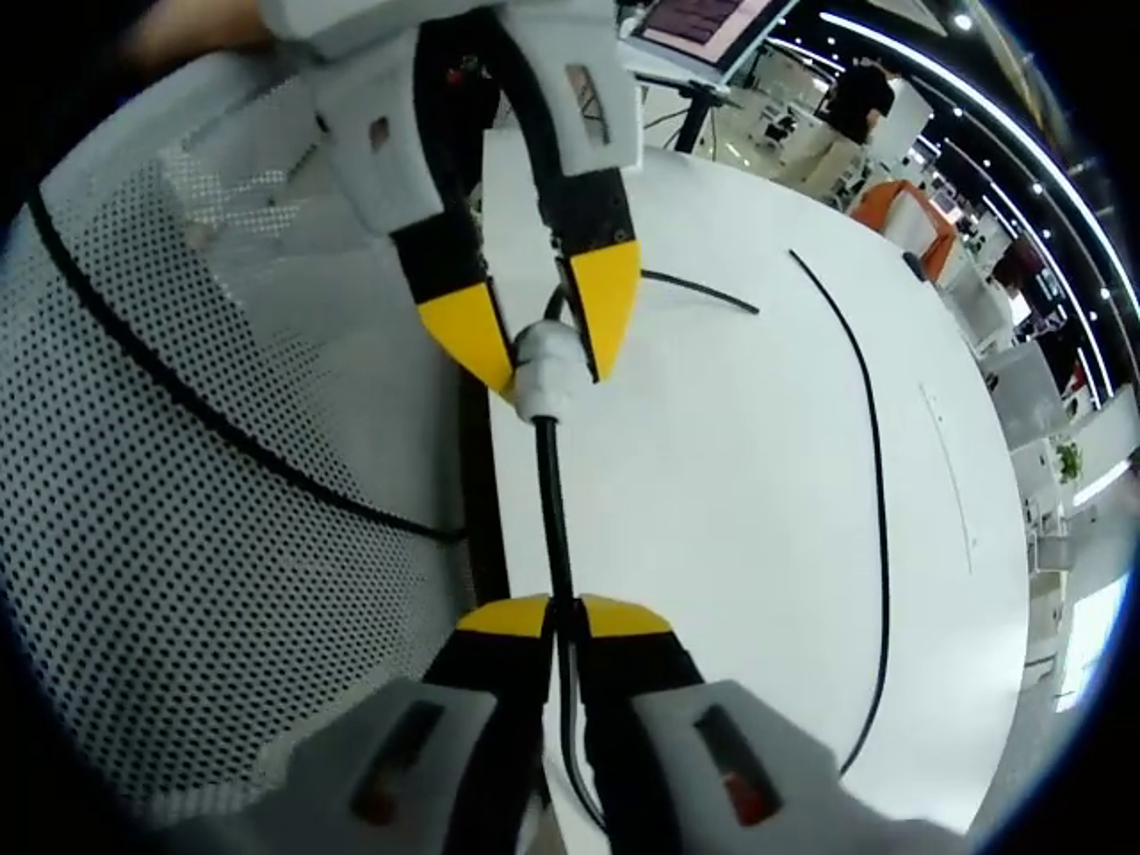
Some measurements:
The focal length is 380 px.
measured depth of the white gland near (547, 369) = 10.6 cm
the white gland near (547, 369) est. width = 2.3 cm
